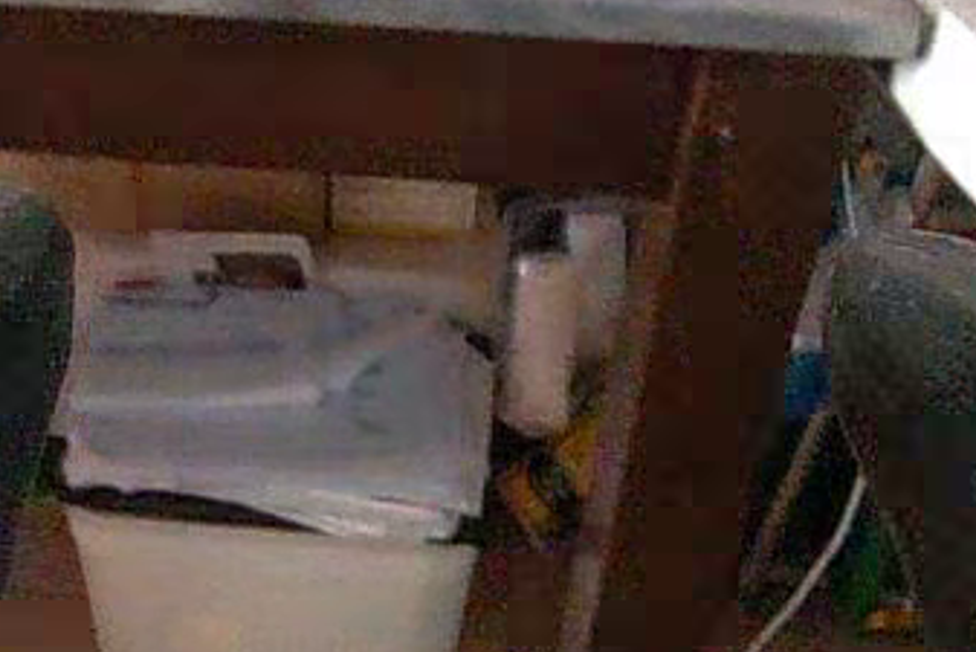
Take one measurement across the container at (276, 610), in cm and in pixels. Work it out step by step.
Real span: about 29.9 cm
Opposite edges: (88, 592), (457, 628)
Apparent span = sqrt((457 - 88)^2 + (628 - 592)^2) = 371 px
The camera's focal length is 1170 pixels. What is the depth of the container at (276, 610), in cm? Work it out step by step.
Distance from the camera = focal length * real span / apparent span = 1170 * 29.9 / 371 = 94.3 cm
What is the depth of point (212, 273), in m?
1.00
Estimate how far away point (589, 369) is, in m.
0.98
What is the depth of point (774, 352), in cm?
49.2
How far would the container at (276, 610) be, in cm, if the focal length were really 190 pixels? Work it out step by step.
Distance from the camera = focal length * real span / apparent span = 190 * 29.9 / 371 = 15.3 cm
